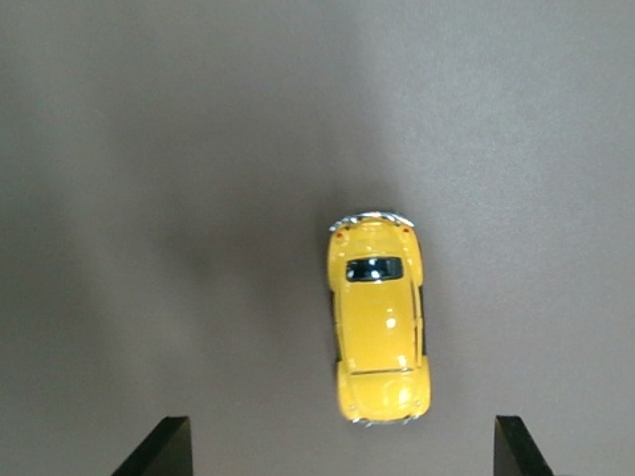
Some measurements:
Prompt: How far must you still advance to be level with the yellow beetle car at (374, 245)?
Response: Around 7.9 cm

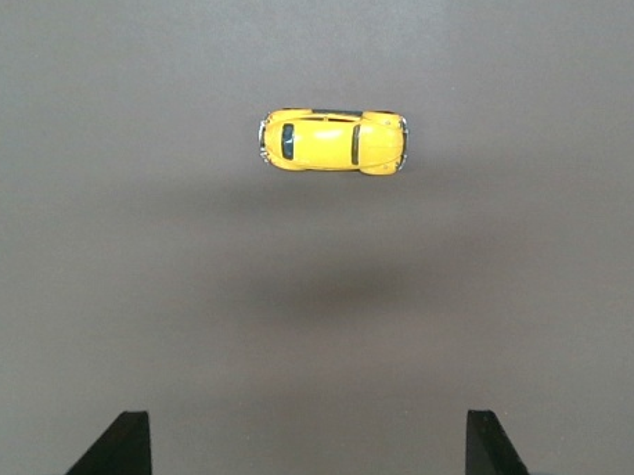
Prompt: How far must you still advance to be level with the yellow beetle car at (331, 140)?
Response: Around 22.6 cm

